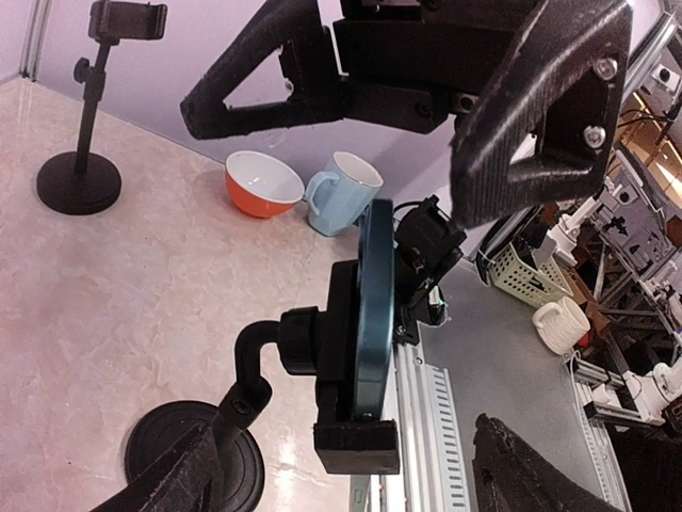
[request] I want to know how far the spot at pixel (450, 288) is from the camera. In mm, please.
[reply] Close to 648 mm.
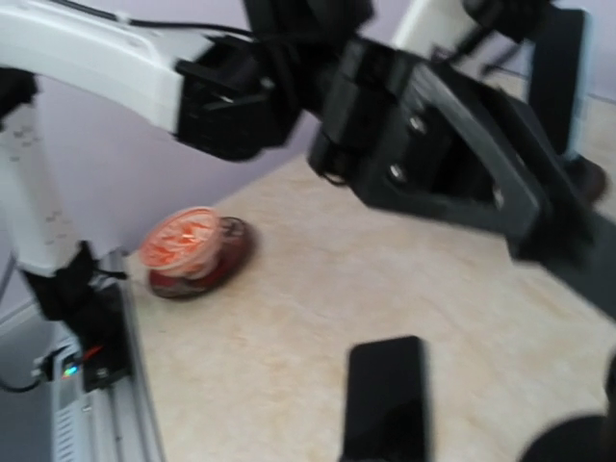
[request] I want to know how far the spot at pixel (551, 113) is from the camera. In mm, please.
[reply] Close to 459 mm.
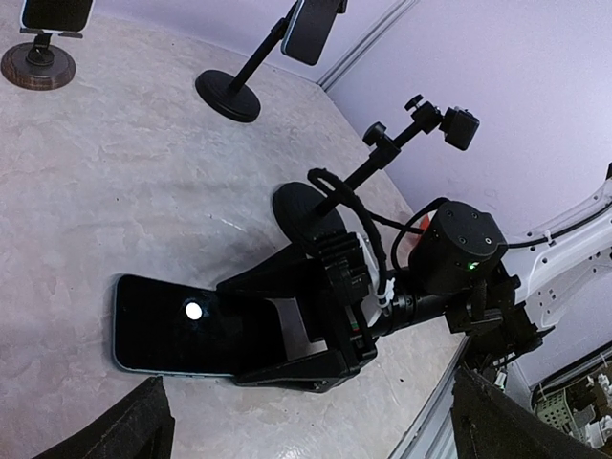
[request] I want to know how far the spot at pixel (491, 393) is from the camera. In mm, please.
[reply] Close to 74 mm.
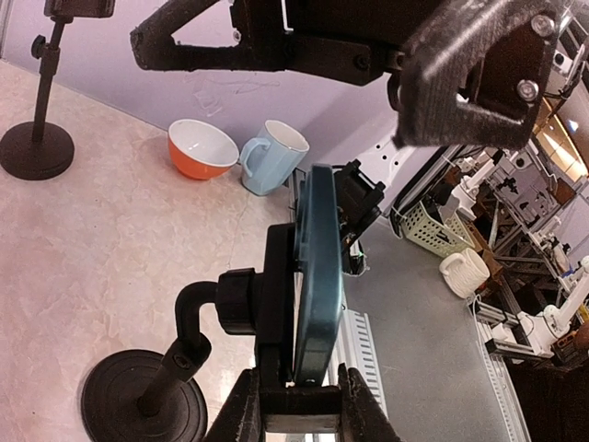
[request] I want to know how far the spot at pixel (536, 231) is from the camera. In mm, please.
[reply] Close to 2736 mm.
